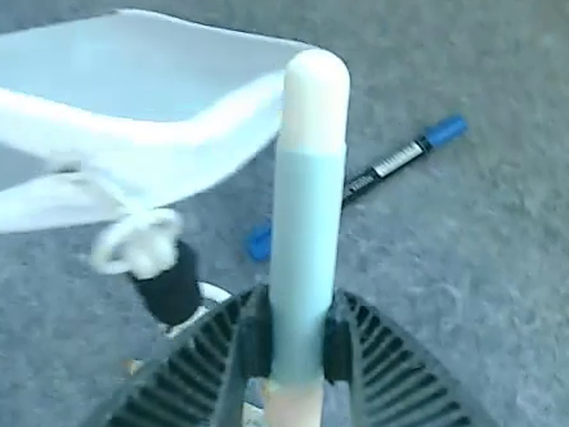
camera range gap the blue cap @ (447, 130) over the spot at (339, 338) (mm): 208
the spot at (485, 242) z-depth (mm): 304
camera depth of the spot at (363, 58) (mm): 363
